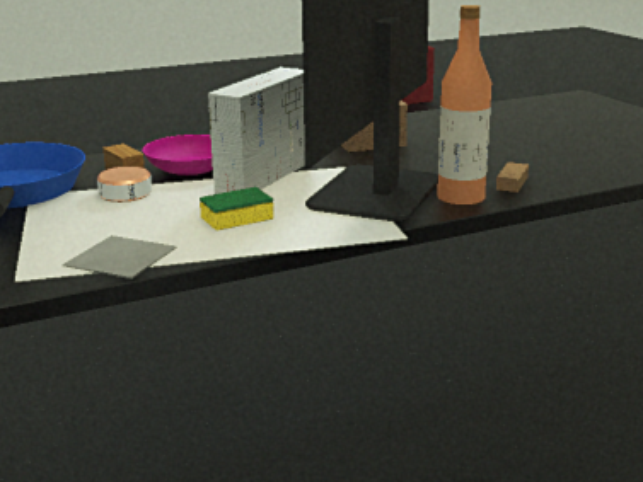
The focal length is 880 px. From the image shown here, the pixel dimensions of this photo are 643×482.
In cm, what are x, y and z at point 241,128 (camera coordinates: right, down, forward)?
(-12.5, -17.6, 136.6)

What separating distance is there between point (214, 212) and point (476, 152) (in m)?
0.413

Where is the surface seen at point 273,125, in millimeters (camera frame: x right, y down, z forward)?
(-79, -192, 1450)

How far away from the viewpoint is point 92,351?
7.698ft

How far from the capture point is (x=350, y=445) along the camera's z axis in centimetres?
194.9

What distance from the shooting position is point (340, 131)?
1.229 m

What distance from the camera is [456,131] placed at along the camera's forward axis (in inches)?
52.71

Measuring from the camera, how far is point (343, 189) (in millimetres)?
1418

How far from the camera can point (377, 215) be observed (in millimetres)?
1317

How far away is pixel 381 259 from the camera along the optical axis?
9.423 feet

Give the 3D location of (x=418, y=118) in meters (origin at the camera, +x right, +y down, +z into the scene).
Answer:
(0.207, -0.262, 1.866)

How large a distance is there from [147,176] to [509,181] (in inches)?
23.09

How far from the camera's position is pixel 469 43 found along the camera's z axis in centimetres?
130.4

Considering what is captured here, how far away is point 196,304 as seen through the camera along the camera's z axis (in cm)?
259.6
